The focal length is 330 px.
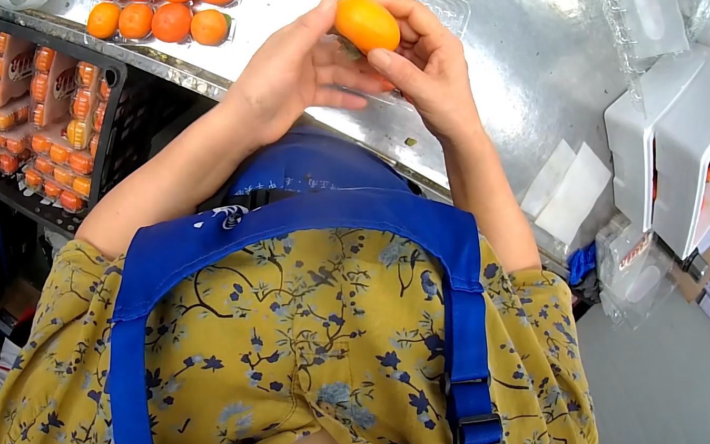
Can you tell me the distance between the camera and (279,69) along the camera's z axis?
0.619ft

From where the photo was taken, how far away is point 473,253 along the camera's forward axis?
0.199 m

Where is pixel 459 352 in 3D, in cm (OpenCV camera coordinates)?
(5.7, 6.9, 15.7)

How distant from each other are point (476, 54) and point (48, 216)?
2.489 feet

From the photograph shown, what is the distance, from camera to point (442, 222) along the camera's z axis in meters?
0.206

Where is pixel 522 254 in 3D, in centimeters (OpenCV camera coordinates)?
(17.0, 3.4, 29.5)

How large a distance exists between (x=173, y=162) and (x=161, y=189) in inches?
0.91

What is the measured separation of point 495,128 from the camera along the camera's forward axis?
0.469 m

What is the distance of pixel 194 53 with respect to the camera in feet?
1.138

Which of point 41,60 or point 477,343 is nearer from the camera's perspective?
point 477,343

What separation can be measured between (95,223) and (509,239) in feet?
1.241

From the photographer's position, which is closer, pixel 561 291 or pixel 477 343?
pixel 477 343

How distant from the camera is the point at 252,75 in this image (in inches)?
7.51

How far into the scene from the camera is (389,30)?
18.9 centimetres

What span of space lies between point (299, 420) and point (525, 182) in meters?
0.544

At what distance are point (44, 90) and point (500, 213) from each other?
26.25 inches

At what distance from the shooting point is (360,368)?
16.6 centimetres

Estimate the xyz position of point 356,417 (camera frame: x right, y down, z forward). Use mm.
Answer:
(4, 105, 152)

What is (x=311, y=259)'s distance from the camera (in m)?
0.196

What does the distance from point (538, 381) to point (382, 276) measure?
0.139 metres
